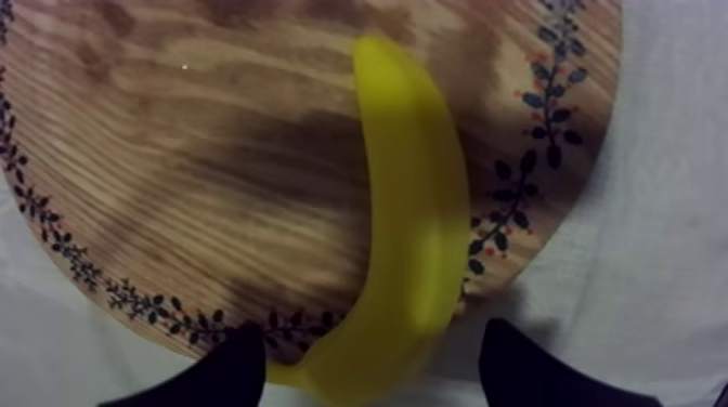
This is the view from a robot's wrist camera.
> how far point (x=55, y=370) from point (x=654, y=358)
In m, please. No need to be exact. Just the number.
0.49
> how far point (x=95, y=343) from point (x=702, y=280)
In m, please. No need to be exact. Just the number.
0.41
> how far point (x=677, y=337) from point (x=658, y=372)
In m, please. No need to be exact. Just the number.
0.03
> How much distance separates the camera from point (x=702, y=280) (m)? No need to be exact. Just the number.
0.17
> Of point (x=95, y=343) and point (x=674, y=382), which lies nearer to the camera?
point (x=674, y=382)
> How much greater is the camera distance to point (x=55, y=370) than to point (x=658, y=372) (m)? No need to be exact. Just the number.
0.10
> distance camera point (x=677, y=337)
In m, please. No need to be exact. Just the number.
0.19
